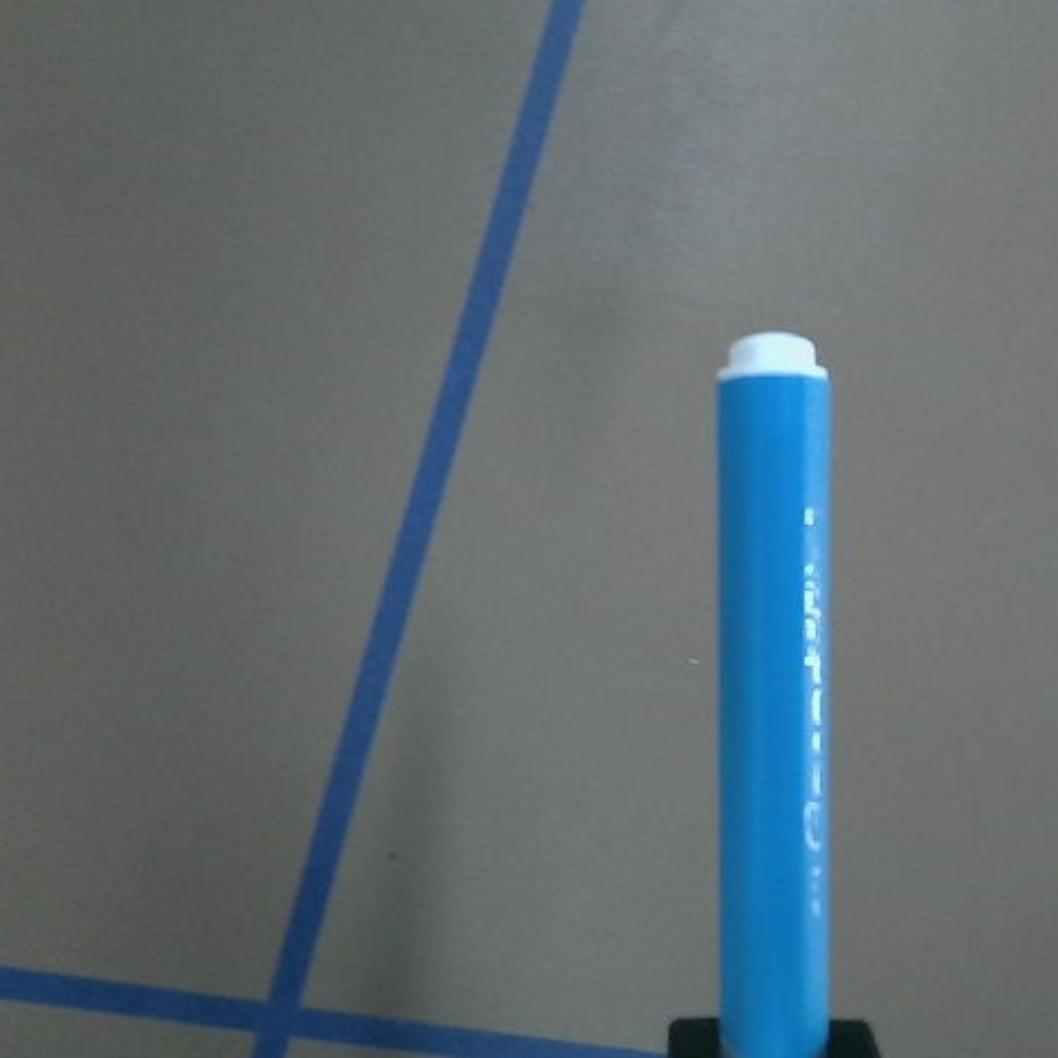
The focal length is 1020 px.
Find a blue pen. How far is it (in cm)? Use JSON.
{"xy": [772, 386], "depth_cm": 13.7}
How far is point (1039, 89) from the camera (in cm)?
36.9
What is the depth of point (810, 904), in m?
0.140
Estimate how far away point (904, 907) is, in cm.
36.8
